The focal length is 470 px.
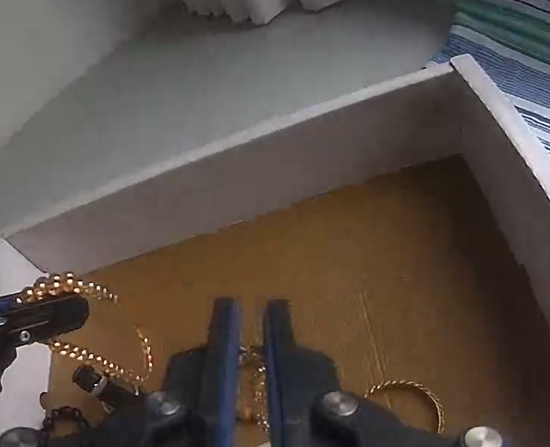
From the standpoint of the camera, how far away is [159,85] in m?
0.683

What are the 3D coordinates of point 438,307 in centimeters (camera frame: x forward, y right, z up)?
(33.8, 12.5, -6.5)

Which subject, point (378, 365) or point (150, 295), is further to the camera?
point (150, 295)

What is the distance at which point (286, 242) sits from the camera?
42.2cm

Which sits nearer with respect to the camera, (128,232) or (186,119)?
(128,232)

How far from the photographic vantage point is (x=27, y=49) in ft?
2.397

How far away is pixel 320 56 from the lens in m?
0.588

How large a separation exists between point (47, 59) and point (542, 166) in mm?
829

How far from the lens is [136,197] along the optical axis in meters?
0.406

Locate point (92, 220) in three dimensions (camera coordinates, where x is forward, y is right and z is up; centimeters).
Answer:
(41.9, -17.2, 0.1)

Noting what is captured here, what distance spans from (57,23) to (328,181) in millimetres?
641

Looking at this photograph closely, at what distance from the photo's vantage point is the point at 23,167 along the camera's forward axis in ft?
2.266

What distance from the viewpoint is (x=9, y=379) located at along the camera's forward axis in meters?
0.362

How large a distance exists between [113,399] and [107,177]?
1.100ft

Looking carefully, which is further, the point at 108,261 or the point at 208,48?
the point at 208,48

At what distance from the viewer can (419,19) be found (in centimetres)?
56.5

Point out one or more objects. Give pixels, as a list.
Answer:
- beaded strand (96,355)
- thin gold chain (253,372)
